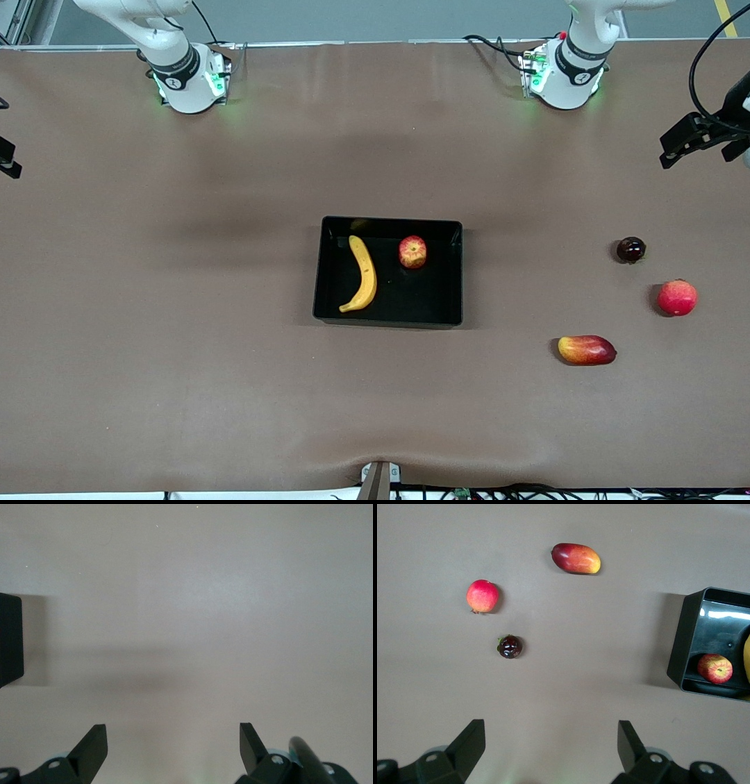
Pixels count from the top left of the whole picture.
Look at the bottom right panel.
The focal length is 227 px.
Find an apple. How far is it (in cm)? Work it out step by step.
Location: (714, 668)
Edge pixels: (708, 681), (722, 656)
Apparent size = sqrt((722 - 708)^2 + (681 - 656)^2) = 29 px
Actual size: about 6.9 cm
Depth = focal length * actual size / apparent size = 227 * 6.9 / 29 = 54.0 cm
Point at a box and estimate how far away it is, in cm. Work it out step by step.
Location: (680, 649)
Edge pixels: (706, 694), (724, 589)
Apparent size = sqrt((724 - 706)^2 + (694 - 589)^2) = 107 px
Actual size: about 27.0 cm
Depth = focal length * actual size / apparent size = 227 * 27.0 / 107 = 57.3 cm
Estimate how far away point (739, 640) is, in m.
0.60
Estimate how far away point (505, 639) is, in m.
0.58
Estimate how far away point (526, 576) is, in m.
0.59
